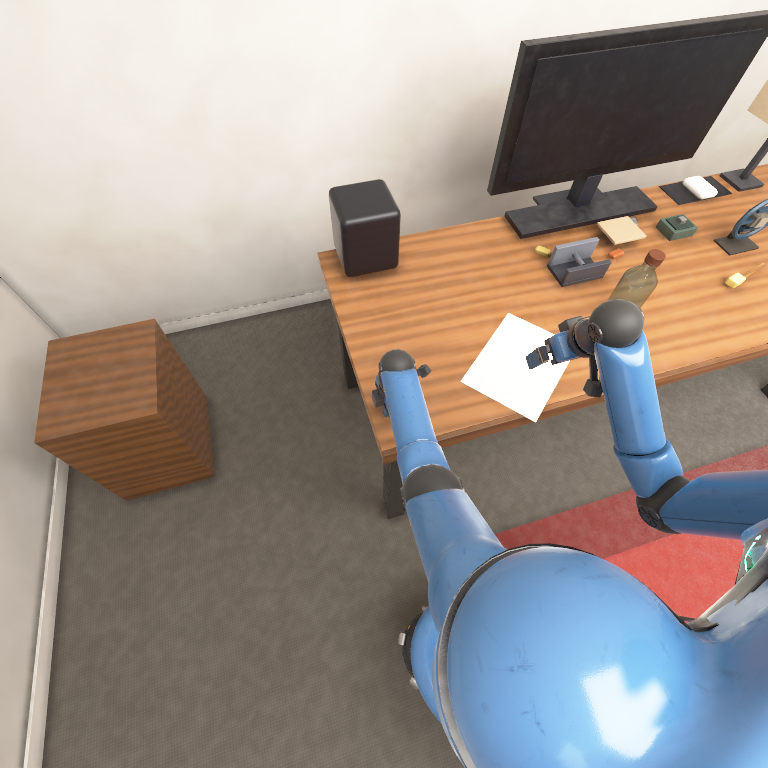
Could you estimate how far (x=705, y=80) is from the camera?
1.284 metres

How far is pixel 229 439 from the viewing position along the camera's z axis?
6.197 feet

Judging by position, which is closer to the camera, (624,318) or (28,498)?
(624,318)

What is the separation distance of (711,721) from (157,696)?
1.735 meters

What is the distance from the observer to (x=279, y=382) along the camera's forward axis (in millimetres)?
2049

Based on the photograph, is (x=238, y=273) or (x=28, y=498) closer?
(x=28, y=498)

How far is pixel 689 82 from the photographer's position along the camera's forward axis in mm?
1273

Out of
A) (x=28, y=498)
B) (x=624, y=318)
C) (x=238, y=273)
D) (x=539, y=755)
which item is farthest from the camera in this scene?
(x=238, y=273)

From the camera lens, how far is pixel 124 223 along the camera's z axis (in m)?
1.688

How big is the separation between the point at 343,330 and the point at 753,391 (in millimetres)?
2021

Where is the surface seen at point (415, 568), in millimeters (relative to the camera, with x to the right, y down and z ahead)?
(117, 686, 1612)

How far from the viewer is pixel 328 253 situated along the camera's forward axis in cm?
144.7

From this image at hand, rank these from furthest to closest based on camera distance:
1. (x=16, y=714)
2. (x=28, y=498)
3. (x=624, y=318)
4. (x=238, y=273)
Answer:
(x=238, y=273) → (x=28, y=498) → (x=16, y=714) → (x=624, y=318)

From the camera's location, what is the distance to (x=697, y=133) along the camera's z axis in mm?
1440

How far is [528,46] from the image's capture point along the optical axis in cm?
106.7

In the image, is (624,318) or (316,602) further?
(316,602)

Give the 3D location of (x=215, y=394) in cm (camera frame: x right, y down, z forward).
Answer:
(-78.2, 4.9, 201.1)

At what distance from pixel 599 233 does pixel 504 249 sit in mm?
355

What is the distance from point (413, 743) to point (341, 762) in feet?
0.737

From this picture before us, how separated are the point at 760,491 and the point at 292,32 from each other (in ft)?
5.439

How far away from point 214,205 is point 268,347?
689mm

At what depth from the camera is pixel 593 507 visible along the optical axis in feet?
5.660

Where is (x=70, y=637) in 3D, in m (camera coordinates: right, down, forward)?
(-1.075, 0.869, 1.486)
